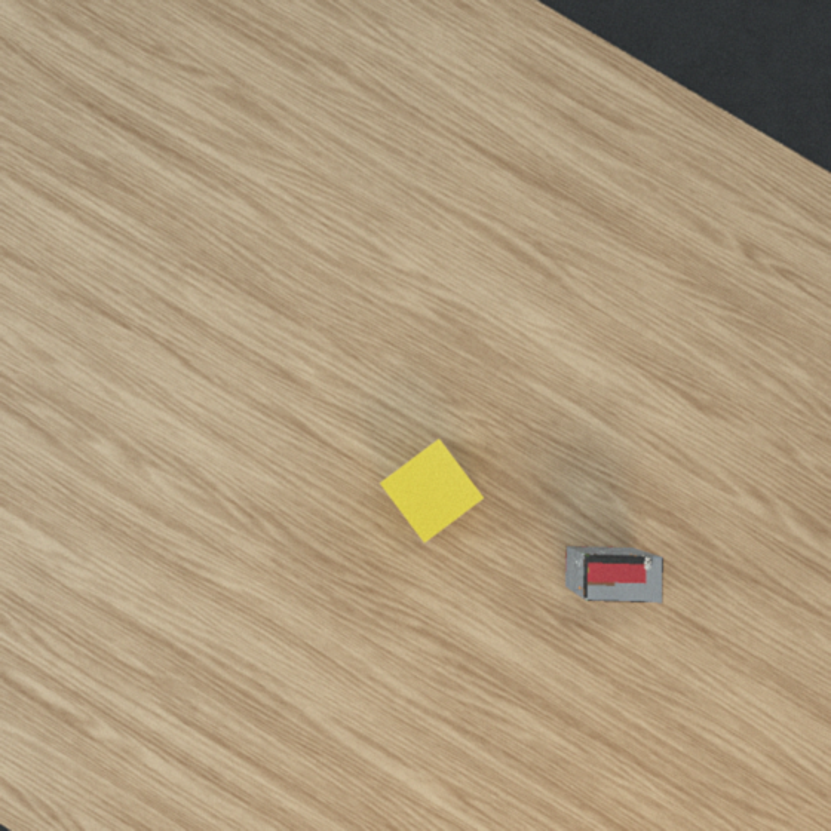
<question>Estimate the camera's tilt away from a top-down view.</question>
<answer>4°</answer>
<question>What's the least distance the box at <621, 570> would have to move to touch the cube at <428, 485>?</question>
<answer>0.07 metres</answer>
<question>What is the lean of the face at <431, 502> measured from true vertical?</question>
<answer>90°</answer>
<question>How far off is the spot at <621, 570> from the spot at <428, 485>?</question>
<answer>0.13 metres</answer>
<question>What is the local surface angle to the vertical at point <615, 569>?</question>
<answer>90°</answer>
